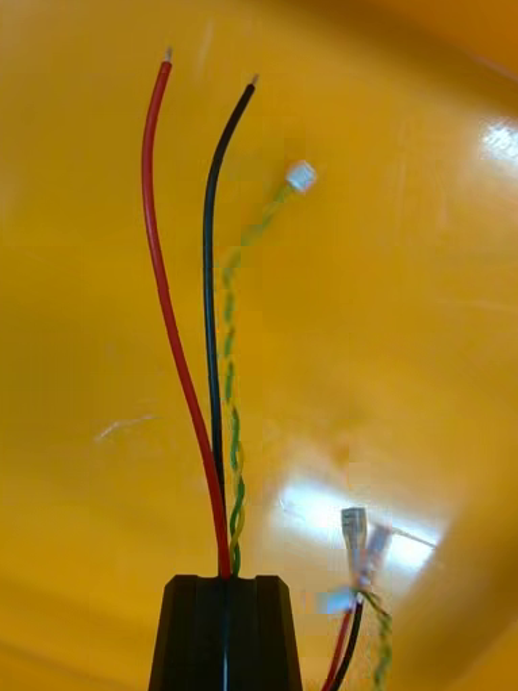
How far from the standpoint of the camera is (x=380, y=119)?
0.13 m

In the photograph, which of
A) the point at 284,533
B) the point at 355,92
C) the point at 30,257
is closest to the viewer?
the point at 355,92

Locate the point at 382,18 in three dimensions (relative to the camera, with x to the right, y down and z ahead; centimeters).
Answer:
(2.9, -7.6, 12.3)

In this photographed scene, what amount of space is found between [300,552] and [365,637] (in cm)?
5.3

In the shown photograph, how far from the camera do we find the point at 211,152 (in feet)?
0.45

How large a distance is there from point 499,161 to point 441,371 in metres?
0.06

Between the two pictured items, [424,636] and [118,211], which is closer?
[118,211]

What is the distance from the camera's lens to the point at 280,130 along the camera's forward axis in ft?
0.44

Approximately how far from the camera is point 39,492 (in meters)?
0.19

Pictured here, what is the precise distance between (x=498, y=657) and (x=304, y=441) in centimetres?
12.4

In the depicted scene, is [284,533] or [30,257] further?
[284,533]

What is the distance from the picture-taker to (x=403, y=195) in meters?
0.14

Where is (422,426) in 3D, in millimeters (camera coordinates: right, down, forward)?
(52, 26, 173)

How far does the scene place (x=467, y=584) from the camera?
204 millimetres

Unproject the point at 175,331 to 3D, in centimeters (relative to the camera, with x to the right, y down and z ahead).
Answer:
(-2.5, -0.4, 16.1)

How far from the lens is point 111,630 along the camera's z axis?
22.0cm

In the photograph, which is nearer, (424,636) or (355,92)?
(355,92)

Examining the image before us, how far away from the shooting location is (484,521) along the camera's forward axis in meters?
0.19

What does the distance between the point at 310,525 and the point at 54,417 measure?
9.7 cm

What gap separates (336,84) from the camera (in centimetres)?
13.1

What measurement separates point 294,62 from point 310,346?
7.7 centimetres

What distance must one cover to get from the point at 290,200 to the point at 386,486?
102 millimetres

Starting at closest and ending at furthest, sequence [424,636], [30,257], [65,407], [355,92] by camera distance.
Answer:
[355,92]
[30,257]
[65,407]
[424,636]
